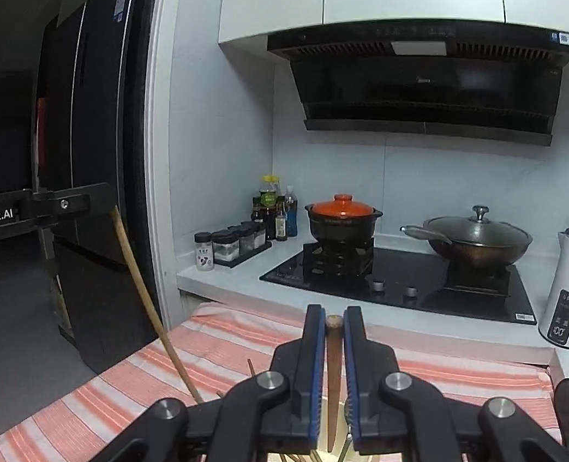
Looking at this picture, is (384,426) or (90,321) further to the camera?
(90,321)

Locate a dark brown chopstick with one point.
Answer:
(333, 383)

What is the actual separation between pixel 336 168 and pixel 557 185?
33.75 inches

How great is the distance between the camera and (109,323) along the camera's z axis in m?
1.236

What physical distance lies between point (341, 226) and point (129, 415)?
0.749 meters

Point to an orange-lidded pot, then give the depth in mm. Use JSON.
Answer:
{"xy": [342, 219], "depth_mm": 963}

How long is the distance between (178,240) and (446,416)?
1.013m

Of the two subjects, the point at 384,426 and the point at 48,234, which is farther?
the point at 48,234

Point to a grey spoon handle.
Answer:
(342, 454)

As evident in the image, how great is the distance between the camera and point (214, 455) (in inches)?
2.14

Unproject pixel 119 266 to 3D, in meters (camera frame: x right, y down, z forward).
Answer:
(-0.592, 0.126, 1.093)

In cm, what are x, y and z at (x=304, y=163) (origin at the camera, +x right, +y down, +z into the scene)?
(7.8, -27.8, 136.4)

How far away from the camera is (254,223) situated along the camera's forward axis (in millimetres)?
1210

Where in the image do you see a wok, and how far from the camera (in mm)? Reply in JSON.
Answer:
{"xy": [474, 238], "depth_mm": 751}

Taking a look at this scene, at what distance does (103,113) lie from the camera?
38.72 inches

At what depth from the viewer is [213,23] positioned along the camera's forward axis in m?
0.959

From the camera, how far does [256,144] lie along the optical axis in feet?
4.268

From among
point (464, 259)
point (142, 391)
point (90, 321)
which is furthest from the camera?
point (90, 321)

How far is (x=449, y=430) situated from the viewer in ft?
0.179

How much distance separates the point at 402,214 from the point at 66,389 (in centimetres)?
193.1

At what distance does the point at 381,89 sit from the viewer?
0.988 meters
